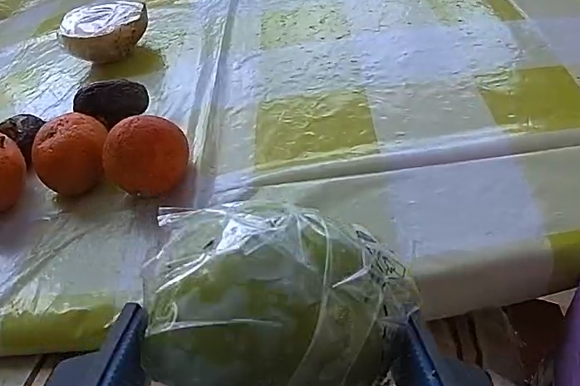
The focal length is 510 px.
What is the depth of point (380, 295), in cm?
10.4
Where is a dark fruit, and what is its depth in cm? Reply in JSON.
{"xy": [110, 100], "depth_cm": 25.4}
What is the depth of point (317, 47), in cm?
29.8
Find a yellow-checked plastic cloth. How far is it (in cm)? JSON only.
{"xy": [439, 14], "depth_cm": 30.4}
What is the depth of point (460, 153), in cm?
21.1
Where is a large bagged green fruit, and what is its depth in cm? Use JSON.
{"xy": [272, 310], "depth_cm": 9.6}
